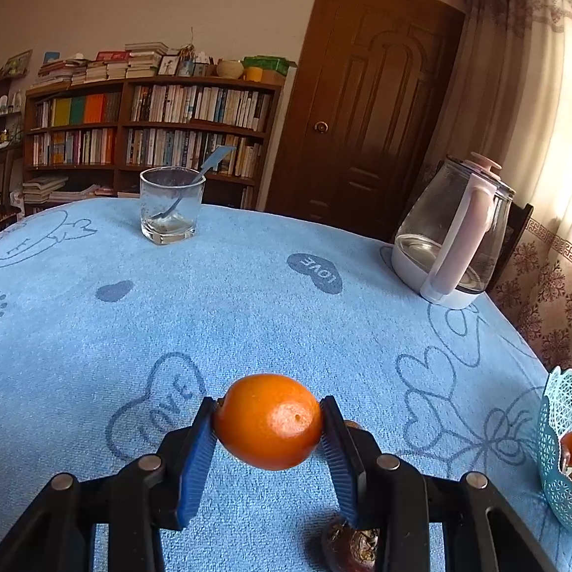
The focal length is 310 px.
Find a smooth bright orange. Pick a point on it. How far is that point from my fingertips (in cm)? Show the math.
Where the fingertips would meet: at (268, 405), depth ≈ 13.1 cm
Smooth bright orange: at (269, 421), depth ≈ 9.8 cm
Forward = object depth − fingertip depth = 9.8 − 13.1 = -3.3 cm
Right of the fingertips ≈ 0.1 cm
Down from the fingertips ≈ -0.3 cm
Total distance = √(forward² + right² + down²) = √((-3.3)² + 0.1² + (-0.3)²) = 3.3 cm
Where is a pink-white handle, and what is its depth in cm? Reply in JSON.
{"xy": [452, 238], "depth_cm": 27.5}
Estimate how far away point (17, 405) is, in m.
0.137
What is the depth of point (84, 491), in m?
0.065
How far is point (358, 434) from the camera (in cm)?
9.3
